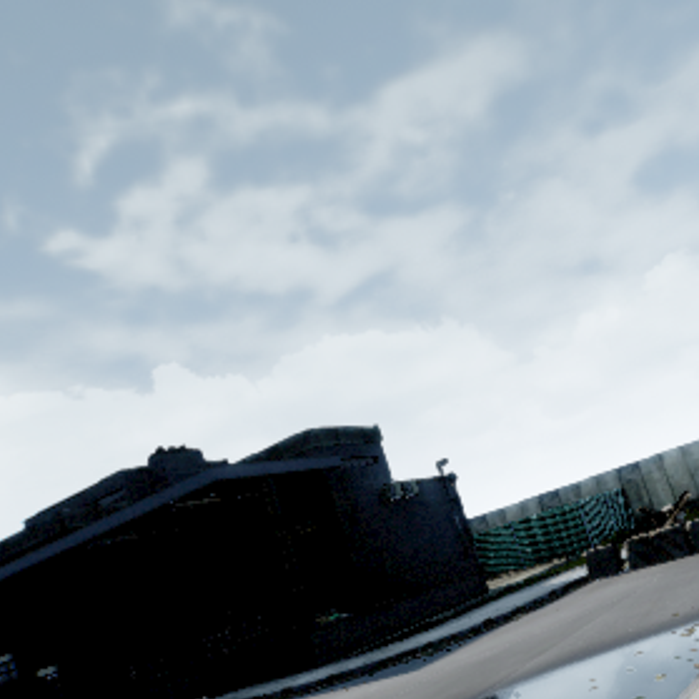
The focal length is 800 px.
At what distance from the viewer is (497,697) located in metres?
10.1

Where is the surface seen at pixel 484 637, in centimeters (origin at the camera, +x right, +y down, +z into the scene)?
(309, 657, 1711)

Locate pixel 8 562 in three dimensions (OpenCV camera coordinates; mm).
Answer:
(-11908, 7905, 29896)

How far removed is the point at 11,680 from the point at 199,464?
10.3 m

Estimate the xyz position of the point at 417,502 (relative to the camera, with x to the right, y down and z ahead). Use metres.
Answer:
(2.69, 5.95, 29.61)

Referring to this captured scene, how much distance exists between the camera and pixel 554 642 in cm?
1303

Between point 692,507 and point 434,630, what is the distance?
22.5 m

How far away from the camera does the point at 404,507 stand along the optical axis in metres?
28.9

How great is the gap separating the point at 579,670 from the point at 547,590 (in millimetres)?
12188

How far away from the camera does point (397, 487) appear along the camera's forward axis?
92.8 ft

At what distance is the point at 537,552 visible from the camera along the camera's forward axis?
3640 cm

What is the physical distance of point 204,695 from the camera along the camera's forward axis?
2391 centimetres

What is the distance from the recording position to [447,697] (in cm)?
1131

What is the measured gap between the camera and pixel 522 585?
27.5m

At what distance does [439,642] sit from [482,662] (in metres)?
4.78

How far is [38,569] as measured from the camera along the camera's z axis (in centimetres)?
2879
